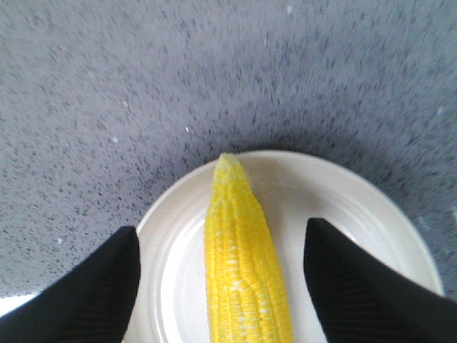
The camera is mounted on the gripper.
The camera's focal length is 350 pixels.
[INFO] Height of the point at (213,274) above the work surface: 5.0 cm
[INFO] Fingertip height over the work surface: 13.1 cm
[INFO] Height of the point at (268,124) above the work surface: 0.0 cm
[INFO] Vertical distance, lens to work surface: 25.1 cm
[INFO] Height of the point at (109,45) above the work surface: 0.0 cm
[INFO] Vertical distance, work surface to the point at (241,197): 4.7 cm
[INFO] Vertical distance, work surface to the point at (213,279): 5.0 cm
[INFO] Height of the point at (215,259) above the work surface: 5.1 cm
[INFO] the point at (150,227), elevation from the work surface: 2.5 cm
